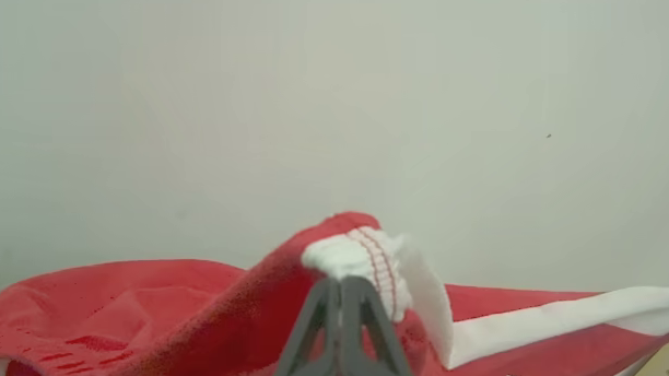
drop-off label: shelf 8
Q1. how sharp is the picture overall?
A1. a bit soft and blurry

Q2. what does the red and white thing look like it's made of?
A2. it seems to be made of soft fabric.

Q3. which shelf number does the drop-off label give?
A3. shelf 8

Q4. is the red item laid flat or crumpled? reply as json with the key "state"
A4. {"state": "crumpled"}

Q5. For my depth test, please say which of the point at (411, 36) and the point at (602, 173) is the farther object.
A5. The point at (602, 173).

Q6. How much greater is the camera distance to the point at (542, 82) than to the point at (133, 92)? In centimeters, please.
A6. 19.9 cm.

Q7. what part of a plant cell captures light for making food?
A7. the chloroplast

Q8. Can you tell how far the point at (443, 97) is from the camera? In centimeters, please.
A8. 56.1 cm.

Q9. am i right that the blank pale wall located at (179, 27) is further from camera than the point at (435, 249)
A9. Nope.

